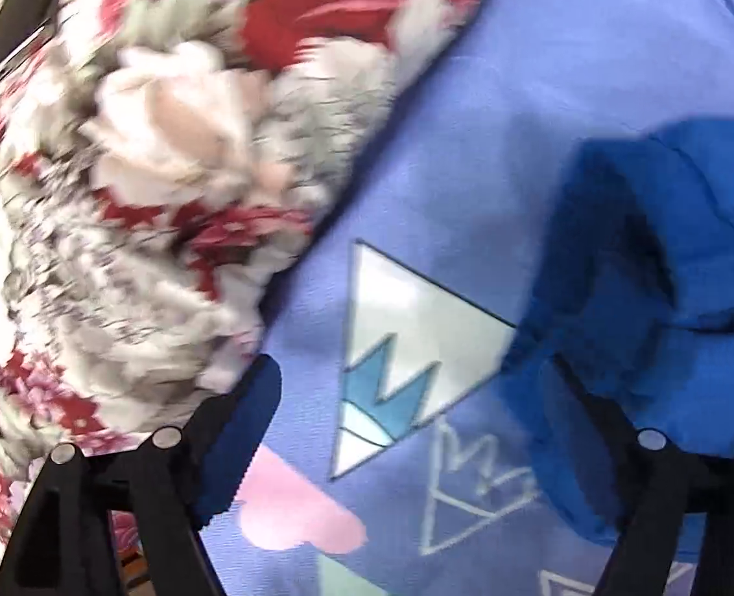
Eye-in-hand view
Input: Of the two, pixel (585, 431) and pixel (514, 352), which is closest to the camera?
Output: pixel (585, 431)
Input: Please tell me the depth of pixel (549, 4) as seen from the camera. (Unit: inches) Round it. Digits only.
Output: 7
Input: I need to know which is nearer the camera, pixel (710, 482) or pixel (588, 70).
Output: pixel (710, 482)
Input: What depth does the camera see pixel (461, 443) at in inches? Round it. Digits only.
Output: 7
